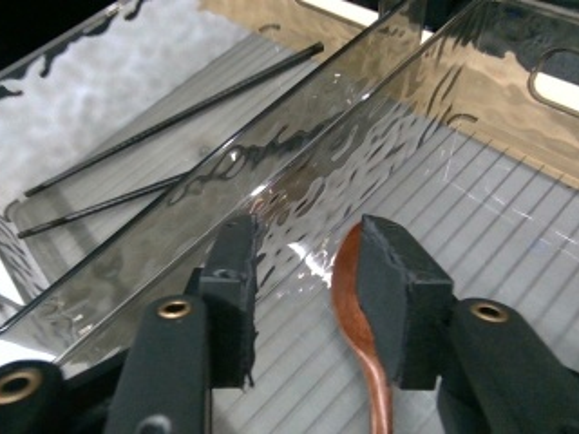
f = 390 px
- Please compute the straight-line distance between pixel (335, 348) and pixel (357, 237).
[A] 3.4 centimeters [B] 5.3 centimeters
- [B]
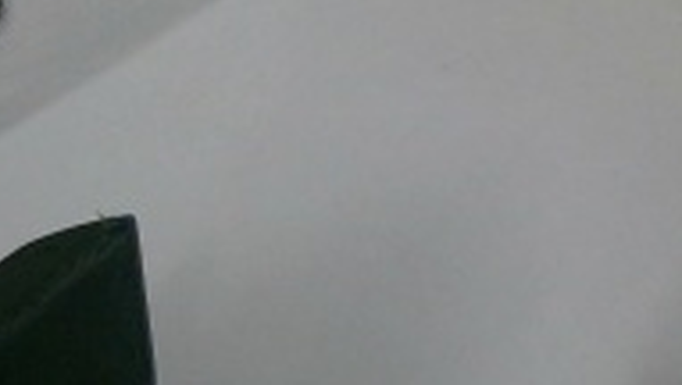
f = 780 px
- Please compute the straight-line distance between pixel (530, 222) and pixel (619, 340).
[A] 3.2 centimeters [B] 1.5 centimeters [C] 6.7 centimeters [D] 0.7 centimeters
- [A]
